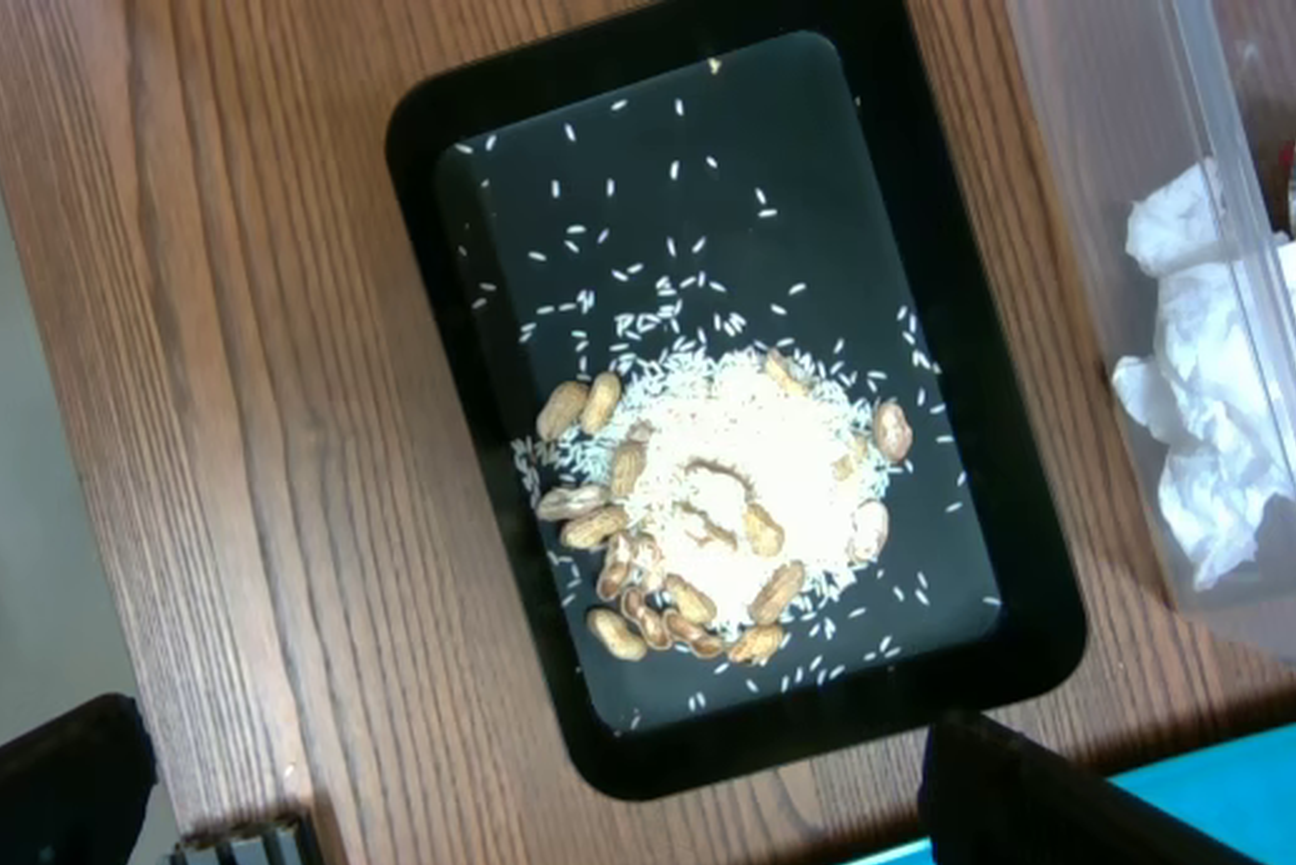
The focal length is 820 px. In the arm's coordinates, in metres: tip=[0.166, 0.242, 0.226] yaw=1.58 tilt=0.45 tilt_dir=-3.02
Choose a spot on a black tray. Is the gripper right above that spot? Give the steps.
Black tray: at (813, 116)
Where the gripper would land: (565, 532)
Offset right in the picture ~ 0.095 m
Offset up in the picture ~ 0.164 m
Picture right, in the arm's axes = (cos(yaw), sin(yaw)) = (cos(1.58), sin(1.58)) = (-0.009, 1.000)
Picture up, in the arm's axes = (-sin(yaw), cos(yaw)) = (-1.000, -0.009)
Move = offset right * picture right + offset up * picture up = 0.095 * (-0.009, 1.000) + 0.164 * (-1.000, -0.009) = (-0.165, 0.094) m
Goal = tip + move = (0.166, 0.242) + (-0.165, 0.094) = (0.001, 0.336) m
Distance to move = sqrt((-0.165)**2 + 0.094**2) = 0.190 m
Lined up (within 0.02 m)? 0.190 >= 0.02, so no
